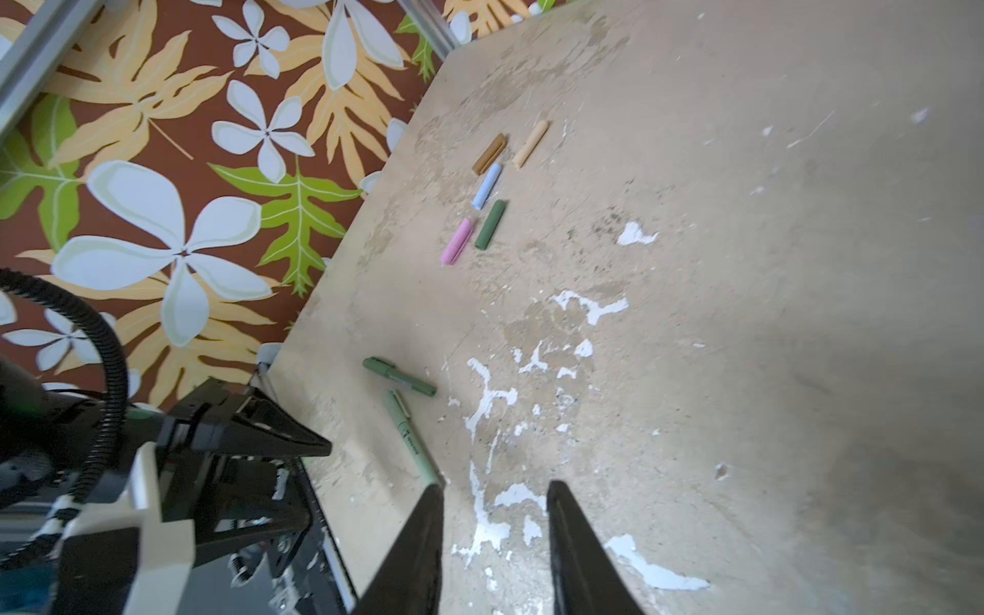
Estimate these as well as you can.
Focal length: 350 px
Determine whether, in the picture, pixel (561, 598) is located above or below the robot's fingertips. Below
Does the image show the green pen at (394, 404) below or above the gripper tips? Above
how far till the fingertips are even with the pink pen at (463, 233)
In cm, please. Roughly 34 cm
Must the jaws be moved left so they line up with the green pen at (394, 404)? Yes
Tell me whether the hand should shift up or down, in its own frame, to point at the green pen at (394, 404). Down
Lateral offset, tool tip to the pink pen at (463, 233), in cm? 3 cm left
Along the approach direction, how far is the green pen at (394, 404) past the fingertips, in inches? Roughly 9 in
